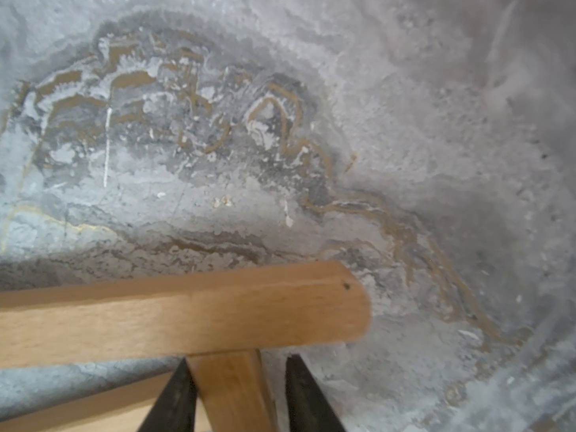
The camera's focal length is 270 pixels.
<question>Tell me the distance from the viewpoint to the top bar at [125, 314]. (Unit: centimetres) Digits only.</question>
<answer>6.8</answer>
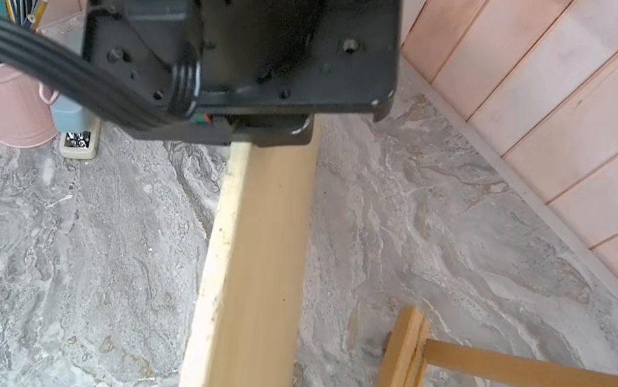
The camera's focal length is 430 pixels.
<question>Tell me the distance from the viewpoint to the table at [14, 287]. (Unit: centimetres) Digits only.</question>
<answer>38.4</answer>
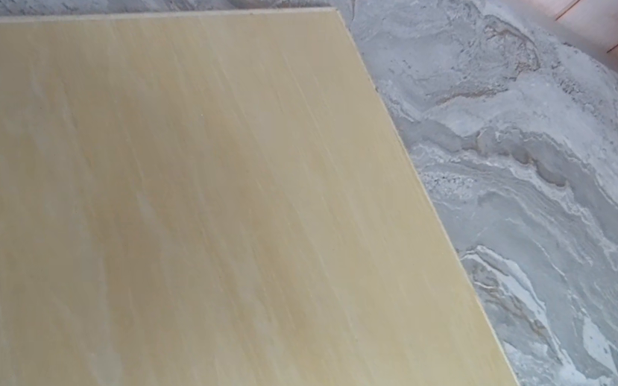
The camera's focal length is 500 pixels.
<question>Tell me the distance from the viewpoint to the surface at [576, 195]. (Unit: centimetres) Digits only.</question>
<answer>33.9</answer>
